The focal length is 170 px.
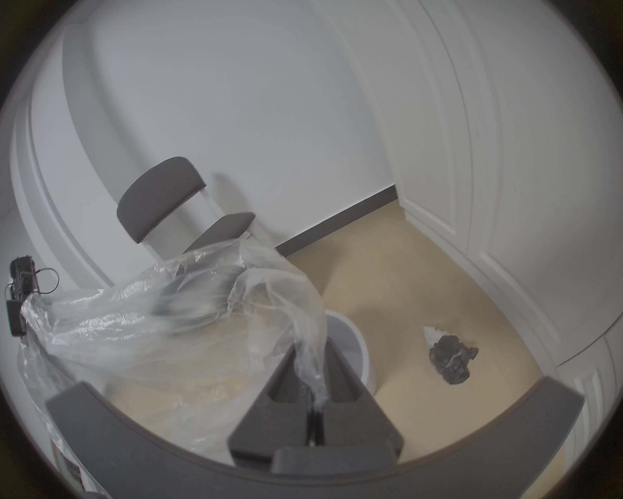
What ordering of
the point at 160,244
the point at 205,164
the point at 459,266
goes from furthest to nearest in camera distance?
the point at 205,164 → the point at 160,244 → the point at 459,266

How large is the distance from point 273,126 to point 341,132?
12.51 inches

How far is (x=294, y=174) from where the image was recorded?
2.568 ft

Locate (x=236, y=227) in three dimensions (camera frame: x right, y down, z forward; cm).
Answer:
(-19.5, -5.7, 40.8)

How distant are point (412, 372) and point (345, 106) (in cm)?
102.4

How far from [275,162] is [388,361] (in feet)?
2.929

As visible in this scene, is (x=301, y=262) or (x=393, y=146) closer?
(x=393, y=146)

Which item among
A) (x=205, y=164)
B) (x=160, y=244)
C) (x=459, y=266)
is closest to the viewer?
(x=459, y=266)

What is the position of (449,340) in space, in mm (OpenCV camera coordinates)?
(259, 170, 235)

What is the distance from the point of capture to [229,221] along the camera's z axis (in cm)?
49.9

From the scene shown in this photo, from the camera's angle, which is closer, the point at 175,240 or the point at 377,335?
the point at 377,335

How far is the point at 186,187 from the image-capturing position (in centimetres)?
57.3

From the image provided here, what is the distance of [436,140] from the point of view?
0.991 feet

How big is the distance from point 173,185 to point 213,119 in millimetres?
355

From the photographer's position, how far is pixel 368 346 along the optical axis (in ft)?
1.477

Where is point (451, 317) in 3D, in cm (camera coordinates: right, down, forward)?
(40.3, 19.4, 37.7)

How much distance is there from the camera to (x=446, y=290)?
1.445 feet

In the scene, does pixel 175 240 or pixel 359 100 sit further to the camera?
pixel 175 240

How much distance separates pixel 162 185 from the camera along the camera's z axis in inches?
20.11

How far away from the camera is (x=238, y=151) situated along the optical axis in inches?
26.87

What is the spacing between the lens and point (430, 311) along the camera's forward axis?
1.394 ft

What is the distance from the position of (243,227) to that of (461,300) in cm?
66.3

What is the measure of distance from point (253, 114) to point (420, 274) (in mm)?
943
